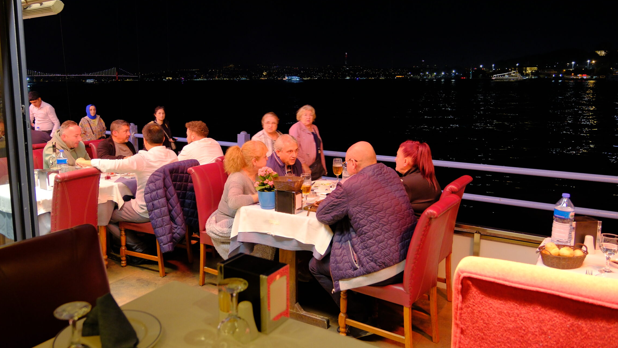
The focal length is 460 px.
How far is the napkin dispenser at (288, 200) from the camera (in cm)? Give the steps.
Edge pixels: (275, 201), (302, 201)
Physical span ≈ 19.4 cm
Apparent span = 302 - 275 = 27 px
Distance from the camera = focal length * physical span / apparent span = 460 * 19.4 / 27 = 330.5 cm
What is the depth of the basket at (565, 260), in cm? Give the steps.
Edge pixels: (538, 248), (586, 251)
Physical span ≈ 25.0 cm
Apparent span = sqrt((586 - 538)^2 + (251 - 248)^2) = 48 px
Distance from the camera = focal length * physical span / apparent span = 460 * 25.0 / 48 = 239.6 cm
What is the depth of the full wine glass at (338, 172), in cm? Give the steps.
Edge pixels: (336, 157), (336, 183)
Physical span ≈ 22.4 cm
Apparent span = 183 - 157 = 26 px
Distance from the camera = focal length * physical span / apparent span = 460 * 22.4 / 26 = 396.3 cm
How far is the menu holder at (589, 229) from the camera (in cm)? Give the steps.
Edge pixels: (595, 219), (595, 248)
Physical span ≈ 16.7 cm
Apparent span = 248 - 219 = 29 px
Distance from the camera = focal length * physical span / apparent span = 460 * 16.7 / 29 = 264.9 cm
